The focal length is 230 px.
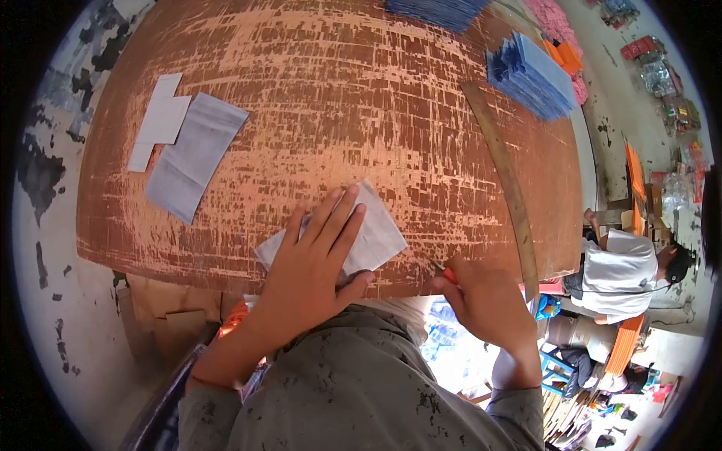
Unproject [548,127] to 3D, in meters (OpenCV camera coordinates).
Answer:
(0.424, -0.225, 0.380)

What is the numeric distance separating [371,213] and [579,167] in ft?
1.999

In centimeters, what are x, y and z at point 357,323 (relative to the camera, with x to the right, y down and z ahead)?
(-1.8, 17.9, 38.8)

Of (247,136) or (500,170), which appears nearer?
(247,136)

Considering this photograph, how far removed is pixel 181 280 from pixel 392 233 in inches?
12.01

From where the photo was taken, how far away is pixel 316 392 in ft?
0.779

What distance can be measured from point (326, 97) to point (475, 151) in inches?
9.57

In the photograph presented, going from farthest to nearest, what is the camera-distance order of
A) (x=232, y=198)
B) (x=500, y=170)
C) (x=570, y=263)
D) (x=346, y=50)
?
(x=570, y=263), (x=500, y=170), (x=346, y=50), (x=232, y=198)

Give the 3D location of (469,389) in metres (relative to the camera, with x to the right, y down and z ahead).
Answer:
(0.785, 1.270, 1.303)

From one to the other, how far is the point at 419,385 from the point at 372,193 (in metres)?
0.267

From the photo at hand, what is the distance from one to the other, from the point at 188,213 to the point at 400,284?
0.985 ft

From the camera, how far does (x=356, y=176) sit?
0.955 ft

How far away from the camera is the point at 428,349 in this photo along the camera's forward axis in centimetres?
123.8

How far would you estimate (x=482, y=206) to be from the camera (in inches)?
13.22

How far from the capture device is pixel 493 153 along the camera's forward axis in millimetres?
340

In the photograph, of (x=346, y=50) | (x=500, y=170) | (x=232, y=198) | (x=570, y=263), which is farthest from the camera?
(x=570, y=263)

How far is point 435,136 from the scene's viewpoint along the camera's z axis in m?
0.316

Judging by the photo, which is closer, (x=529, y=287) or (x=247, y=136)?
(x=247, y=136)

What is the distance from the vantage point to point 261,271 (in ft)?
0.869

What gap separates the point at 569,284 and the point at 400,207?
108.5 centimetres

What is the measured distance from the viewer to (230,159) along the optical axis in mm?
252

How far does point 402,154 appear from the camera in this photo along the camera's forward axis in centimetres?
30.4
